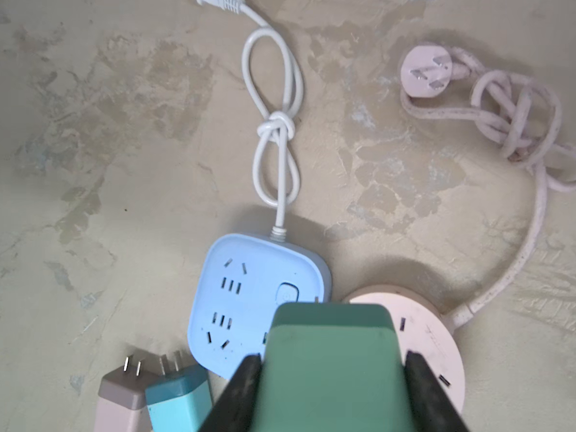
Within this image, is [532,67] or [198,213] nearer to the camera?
[532,67]

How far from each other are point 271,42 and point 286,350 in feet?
0.835

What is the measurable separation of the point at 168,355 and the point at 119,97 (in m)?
0.230

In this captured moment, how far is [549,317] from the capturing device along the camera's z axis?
206 millimetres

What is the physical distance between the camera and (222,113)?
0.296 metres

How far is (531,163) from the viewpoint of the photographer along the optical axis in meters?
0.187

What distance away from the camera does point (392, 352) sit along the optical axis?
0.092m

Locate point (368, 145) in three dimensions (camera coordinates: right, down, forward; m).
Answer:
(0.065, -0.052, 0.250)

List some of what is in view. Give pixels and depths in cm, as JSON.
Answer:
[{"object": "green plug", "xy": [329, 384], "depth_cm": 8.6}]

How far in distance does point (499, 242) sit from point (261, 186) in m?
0.182

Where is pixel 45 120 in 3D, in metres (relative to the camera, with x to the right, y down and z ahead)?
(-0.244, -0.094, 0.366)

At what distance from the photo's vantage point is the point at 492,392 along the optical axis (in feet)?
0.712

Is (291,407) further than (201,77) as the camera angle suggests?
No

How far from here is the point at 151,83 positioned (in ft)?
1.060

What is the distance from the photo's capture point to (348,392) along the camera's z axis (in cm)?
8.4

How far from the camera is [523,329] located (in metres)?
0.211

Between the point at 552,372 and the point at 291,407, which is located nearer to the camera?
the point at 291,407

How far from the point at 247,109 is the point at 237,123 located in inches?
0.55
